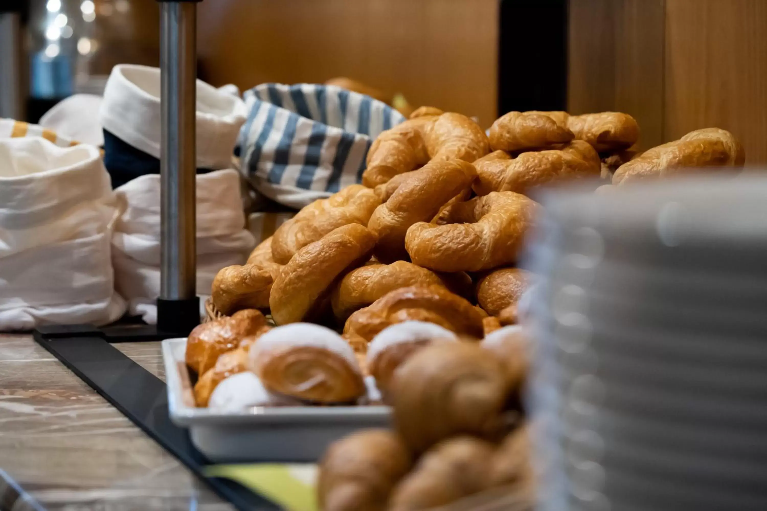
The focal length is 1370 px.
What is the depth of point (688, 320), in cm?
78.1
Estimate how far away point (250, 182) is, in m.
1.964
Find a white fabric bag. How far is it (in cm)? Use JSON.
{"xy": [146, 236], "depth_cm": 174.6}
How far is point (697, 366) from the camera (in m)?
0.785
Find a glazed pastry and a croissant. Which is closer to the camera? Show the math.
Glazed pastry: pixel (414, 310), depth: about 110.7 cm
Croissant: pixel (384, 283), depth: about 129.6 cm
Depths: 110.7 < 129.6
Answer: glazed pastry
